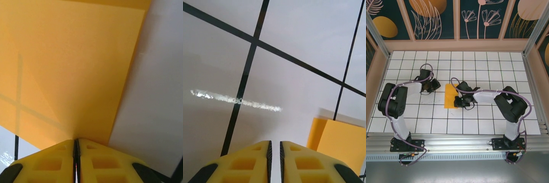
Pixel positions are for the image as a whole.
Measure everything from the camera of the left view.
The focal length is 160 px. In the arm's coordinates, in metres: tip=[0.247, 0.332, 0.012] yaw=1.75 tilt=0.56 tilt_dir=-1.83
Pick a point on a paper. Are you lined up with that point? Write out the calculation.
Paper: at (66, 64)
Where the gripper would land: (78, 146)
Error right in the picture ≈ -0.005 m
Error up in the picture ≈ 0.049 m
Picture right, in the arm's axes = (cos(yaw), sin(yaw)) = (cos(1.75), sin(1.75)) = (-0.178, 0.984)
Picture up, in the arm's axes = (-sin(yaw), cos(yaw)) = (-0.984, -0.178)
Move = error right · picture right + error up · picture up = -0.005 · (-0.178, 0.984) + 0.049 · (-0.984, -0.178) = (-0.047, -0.014) m
Target = tip + move = (0.247, 0.332) + (-0.047, -0.014) = (0.200, 0.318) m
Distance to move = √((-0.047)² + (-0.014)²) = 0.049 m
Lined up (within 0.02 m)? 0.049 ≥ 0.02, so no
